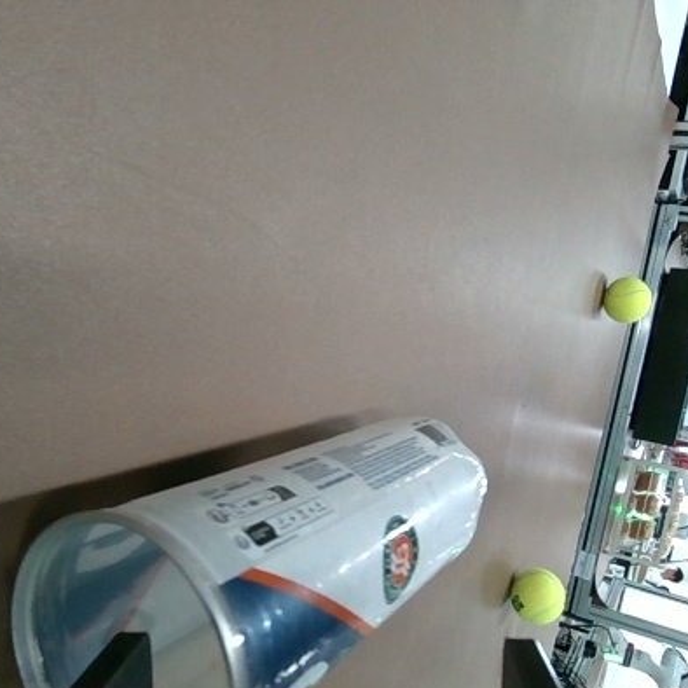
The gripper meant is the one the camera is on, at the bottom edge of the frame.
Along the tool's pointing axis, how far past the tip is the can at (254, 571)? about 0.5 in
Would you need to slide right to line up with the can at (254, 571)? no
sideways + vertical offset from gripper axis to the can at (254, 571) 0.8 in left; 0.9 in up
